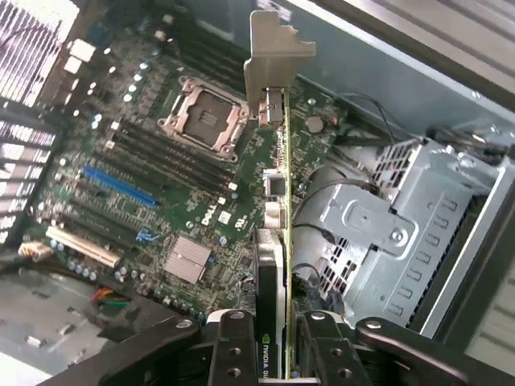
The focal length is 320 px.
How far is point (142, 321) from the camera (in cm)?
30.6
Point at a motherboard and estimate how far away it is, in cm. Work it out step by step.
Position in the image: (149, 207)
Opposite edges: (126, 294), (205, 31)
Apparent size = sqrt((205 - 126)^2 + (294 - 31)^2) = 275 px
Actual size ≈ 31.7 cm
Distance = focal length * actual size / apparent size = 320 * 31.7 / 275 = 36.9 cm
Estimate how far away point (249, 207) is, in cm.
37.6
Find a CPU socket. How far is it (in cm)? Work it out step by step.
Position in the image: (208, 118)
Opposite edges: (175, 103), (241, 133)
Apparent size = sqrt((241 - 175)^2 + (133 - 103)^2) = 72 px
Actual size ≈ 8.4 cm
Distance = focal length * actual size / apparent size = 320 * 8.4 / 72 = 37.3 cm
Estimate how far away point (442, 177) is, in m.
0.296
